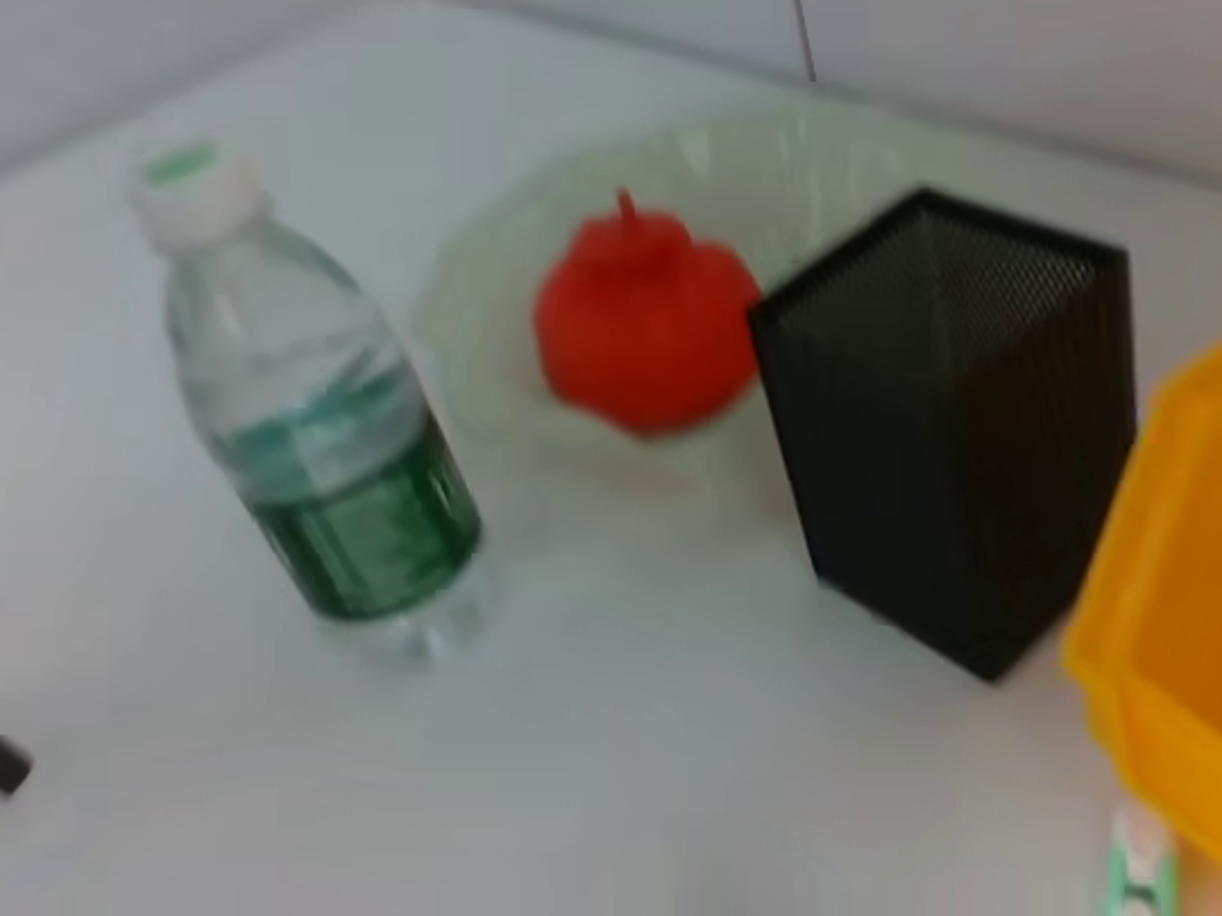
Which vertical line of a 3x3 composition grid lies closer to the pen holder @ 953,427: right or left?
right

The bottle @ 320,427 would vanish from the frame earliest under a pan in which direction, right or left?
right

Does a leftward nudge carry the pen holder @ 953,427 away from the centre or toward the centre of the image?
toward the centre

